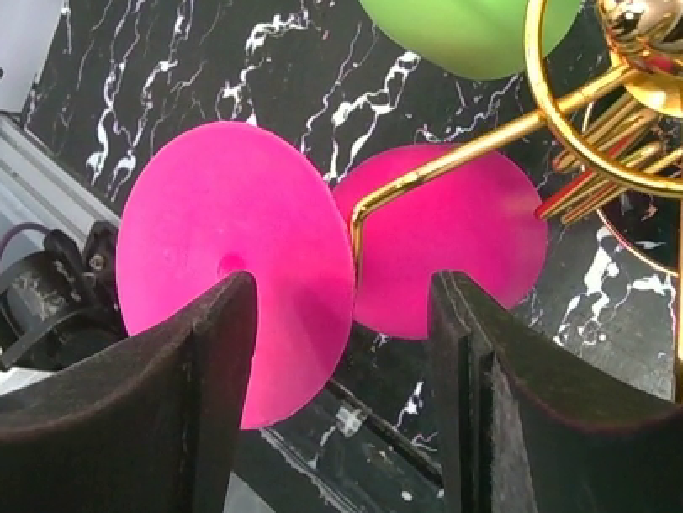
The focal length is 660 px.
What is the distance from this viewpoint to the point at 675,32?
89 millimetres

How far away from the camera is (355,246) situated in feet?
0.50

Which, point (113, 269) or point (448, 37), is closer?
point (448, 37)

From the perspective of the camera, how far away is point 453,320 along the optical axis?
4.62 inches

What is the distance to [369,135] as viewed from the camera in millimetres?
488

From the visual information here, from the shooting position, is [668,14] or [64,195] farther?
[64,195]

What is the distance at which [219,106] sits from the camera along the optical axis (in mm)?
562

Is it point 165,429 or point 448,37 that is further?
point 448,37

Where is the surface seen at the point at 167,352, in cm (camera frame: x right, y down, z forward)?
(-2.4, 1.3, 9.5)

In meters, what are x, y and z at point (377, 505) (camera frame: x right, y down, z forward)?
(0.028, 0.187, 0.512)

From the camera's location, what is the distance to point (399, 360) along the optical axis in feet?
1.61

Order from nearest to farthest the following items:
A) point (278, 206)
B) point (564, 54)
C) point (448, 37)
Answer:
point (278, 206), point (448, 37), point (564, 54)

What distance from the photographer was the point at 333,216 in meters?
0.15

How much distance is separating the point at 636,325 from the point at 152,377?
14.77 inches

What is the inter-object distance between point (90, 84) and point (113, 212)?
0.421 feet

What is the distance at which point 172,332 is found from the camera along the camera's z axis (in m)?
0.10

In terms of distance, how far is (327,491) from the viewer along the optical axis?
21.05 inches

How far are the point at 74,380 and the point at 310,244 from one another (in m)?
0.07

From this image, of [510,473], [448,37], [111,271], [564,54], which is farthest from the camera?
[111,271]

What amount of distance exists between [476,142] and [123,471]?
0.322 feet

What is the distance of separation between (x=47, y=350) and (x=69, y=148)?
255 millimetres

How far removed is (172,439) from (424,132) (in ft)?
1.30

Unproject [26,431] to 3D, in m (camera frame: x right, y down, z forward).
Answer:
(-0.027, 0.015, 0.059)
